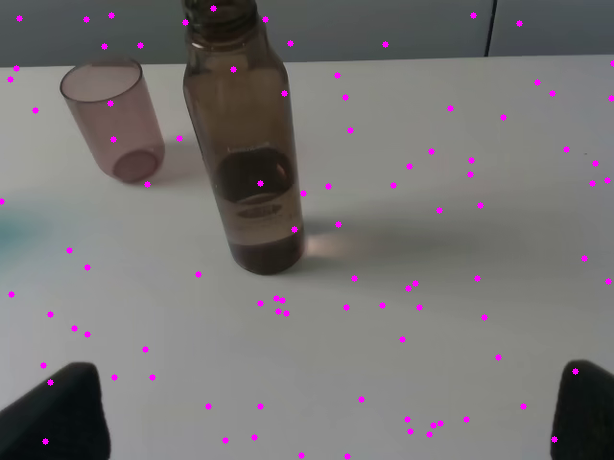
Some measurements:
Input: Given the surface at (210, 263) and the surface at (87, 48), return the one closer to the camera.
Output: The surface at (210, 263) is the nearer one.
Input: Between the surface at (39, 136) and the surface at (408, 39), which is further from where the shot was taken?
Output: The surface at (408, 39), it's more distant.
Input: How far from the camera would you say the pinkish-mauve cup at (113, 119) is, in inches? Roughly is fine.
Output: Its depth is about 21 in.
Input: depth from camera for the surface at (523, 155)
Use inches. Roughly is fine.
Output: Close to 23 in.
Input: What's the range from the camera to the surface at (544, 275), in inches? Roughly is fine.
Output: Around 19 in.
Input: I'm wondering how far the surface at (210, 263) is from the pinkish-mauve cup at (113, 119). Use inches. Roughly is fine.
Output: It's about 6 in.
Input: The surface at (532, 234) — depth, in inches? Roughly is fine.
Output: The surface at (532, 234) sits about 20 in away.
